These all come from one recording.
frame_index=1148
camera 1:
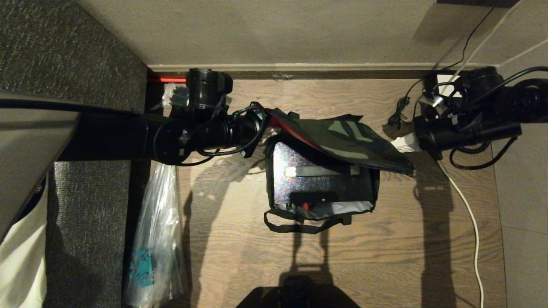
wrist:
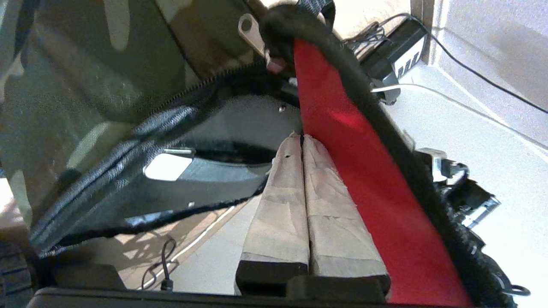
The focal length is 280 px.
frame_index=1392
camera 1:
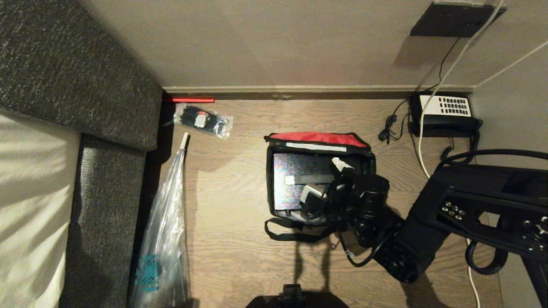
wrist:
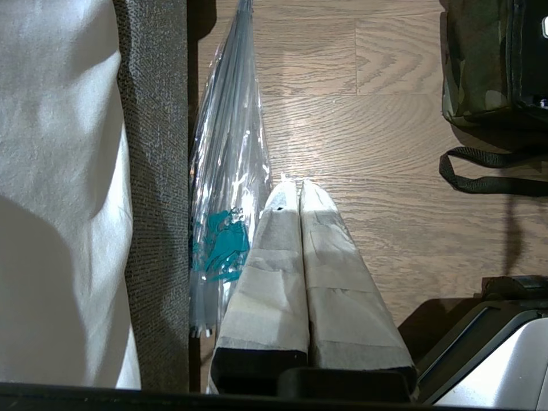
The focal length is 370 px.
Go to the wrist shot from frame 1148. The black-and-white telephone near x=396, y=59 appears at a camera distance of 22.9 inches.
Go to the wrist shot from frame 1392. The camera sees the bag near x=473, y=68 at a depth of 20.7 inches.
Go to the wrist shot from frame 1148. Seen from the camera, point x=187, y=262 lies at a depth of 39.4 inches.
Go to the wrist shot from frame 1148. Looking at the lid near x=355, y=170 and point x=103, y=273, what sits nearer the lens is the lid near x=355, y=170.
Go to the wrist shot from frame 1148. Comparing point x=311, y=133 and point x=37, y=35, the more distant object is point x=37, y=35.
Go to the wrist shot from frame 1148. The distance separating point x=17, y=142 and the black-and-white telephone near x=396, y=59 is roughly 24.2 inches.
